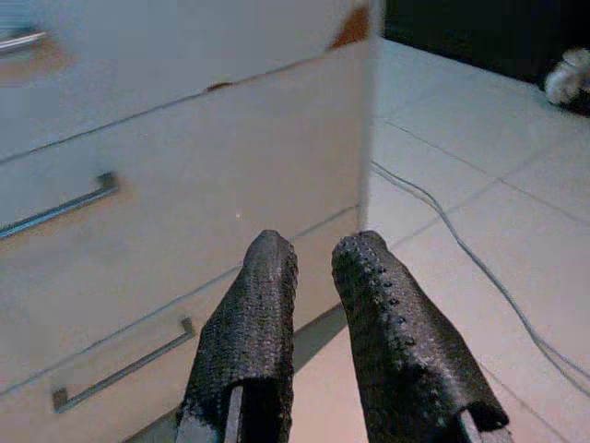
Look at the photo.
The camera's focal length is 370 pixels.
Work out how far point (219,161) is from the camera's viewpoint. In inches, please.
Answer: 16.3 in
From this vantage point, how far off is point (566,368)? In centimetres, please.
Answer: 74.7 cm
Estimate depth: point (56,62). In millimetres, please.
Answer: 278 mm
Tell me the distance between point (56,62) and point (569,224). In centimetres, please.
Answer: 110.9 cm
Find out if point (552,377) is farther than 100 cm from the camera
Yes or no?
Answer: no
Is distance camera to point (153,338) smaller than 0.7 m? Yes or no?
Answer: yes
